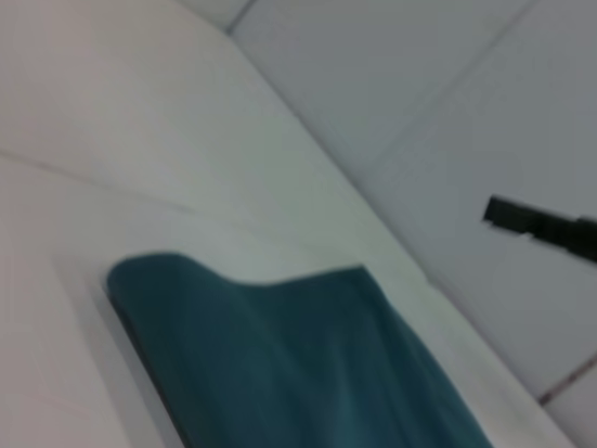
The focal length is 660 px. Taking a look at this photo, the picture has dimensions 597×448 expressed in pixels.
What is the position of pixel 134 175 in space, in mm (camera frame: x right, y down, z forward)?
(-114, -34, 462)

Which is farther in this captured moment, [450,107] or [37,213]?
[450,107]

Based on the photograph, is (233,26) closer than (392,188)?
No

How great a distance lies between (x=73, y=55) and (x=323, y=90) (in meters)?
0.538

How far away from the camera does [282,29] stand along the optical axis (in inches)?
43.20

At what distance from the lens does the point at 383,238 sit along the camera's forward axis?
2.804ft

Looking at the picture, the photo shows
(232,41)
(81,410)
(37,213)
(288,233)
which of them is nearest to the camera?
(81,410)

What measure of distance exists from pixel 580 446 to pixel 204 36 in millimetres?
748

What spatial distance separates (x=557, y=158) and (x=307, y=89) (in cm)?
40.6

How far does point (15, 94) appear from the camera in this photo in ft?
1.398

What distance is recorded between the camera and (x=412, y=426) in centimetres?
42.5

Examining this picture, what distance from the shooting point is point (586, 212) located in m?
0.787

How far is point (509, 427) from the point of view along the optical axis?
628 mm

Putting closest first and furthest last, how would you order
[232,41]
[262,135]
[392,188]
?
[262,135]
[392,188]
[232,41]

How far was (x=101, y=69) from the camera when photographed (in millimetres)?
574

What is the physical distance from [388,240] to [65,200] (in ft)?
1.829

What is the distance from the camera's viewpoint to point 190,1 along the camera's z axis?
1062 millimetres

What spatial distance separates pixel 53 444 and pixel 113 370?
55mm

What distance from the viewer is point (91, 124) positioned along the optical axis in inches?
18.70

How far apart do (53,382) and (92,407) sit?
18 mm

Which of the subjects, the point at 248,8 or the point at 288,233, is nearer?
the point at 288,233

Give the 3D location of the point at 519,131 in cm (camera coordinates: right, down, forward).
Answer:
(28.1, -11.7, 85.2)

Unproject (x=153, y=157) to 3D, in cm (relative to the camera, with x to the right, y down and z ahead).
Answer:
(-11.1, -5.1, 50.9)
